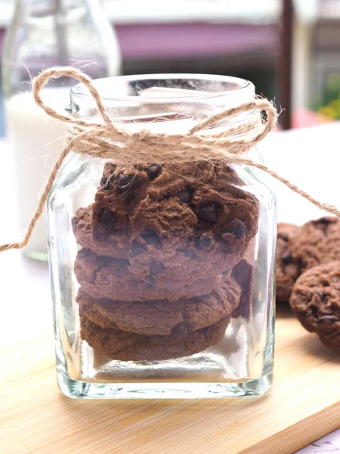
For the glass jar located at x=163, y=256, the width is 7.8 centimeters.
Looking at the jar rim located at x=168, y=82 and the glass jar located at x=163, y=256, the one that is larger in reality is the glass jar.
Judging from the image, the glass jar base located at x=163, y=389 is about 7.4 centimeters long.
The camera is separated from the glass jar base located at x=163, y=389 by 37.3 centimeters.
